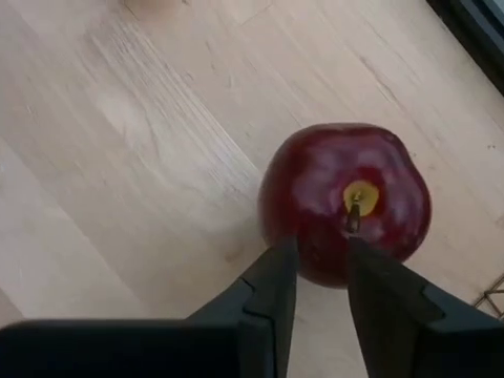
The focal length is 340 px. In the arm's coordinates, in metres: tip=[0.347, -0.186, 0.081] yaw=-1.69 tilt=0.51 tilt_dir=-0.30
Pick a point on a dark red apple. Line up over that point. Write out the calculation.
Dark red apple: at (343, 200)
Going straight down, the gripper lands at: (318, 247)
Gap right in the picture ≈ 0.009 m
Gap up in the picture ≈ 0.017 m
Picture right, in the arm's axes = (cos(yaw), sin(yaw)) = (cos(-1.69), sin(-1.69)) = (-0.119, -0.993)
Picture up, in the arm's axes = (-sin(yaw), cos(yaw)) = (0.993, -0.119)
Move = gap right × picture right + gap up × picture up = 0.009 × (-0.119, -0.993) + 0.017 × (0.993, -0.119) = (0.016, -0.011) m
Goal = tip + move = (0.347, -0.186) + (0.016, -0.011) = (0.363, -0.197) m
Distance to move = √(0.016² + (-0.011)²) = 0.019 m
Lined up before moving (within 0.02 m)? 0.019 < 0.02, so yes
